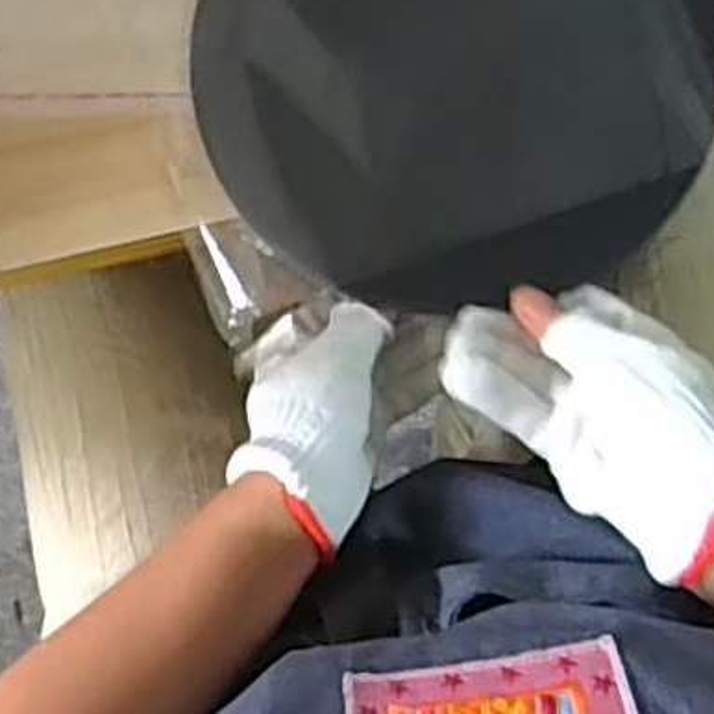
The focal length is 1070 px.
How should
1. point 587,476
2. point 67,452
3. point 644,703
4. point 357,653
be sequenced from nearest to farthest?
point 644,703
point 357,653
point 587,476
point 67,452

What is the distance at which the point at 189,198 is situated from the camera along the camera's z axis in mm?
510

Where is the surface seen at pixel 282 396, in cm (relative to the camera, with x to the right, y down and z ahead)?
(-3.4, 1.7, 47.5)

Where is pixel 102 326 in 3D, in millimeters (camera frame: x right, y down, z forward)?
(-141, -17, 583)

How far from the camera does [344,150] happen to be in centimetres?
51.2

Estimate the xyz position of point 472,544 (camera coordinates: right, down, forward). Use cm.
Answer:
(5.2, 8.5, 49.3)

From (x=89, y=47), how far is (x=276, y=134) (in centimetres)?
10.0

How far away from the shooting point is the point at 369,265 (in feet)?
1.662

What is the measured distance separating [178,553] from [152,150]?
19.5 cm

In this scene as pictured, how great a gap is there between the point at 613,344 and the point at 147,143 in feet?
0.778

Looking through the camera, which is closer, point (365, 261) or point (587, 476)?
point (587, 476)

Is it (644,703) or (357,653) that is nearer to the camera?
(644,703)

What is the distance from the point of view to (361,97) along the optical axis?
20.17 inches

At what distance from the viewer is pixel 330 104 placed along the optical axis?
512 millimetres

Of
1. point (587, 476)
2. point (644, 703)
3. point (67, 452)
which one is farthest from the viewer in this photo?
point (67, 452)

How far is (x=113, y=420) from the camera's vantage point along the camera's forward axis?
569 millimetres

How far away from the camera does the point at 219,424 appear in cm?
58.1

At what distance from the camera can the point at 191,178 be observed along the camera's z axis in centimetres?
50.9

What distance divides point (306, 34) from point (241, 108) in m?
0.048

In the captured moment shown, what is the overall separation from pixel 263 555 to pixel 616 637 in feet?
0.547

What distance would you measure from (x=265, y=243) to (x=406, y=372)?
3.67 inches

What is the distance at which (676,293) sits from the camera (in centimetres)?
55.6

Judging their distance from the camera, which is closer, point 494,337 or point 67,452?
point 494,337
